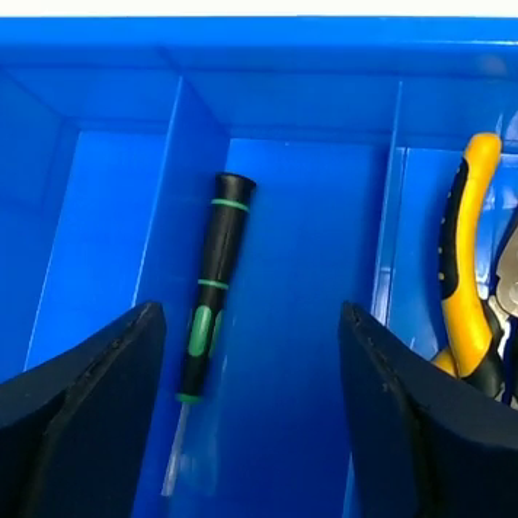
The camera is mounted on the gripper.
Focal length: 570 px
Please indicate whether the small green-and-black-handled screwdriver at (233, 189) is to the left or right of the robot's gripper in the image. left
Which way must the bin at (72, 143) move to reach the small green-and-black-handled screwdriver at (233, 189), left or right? right
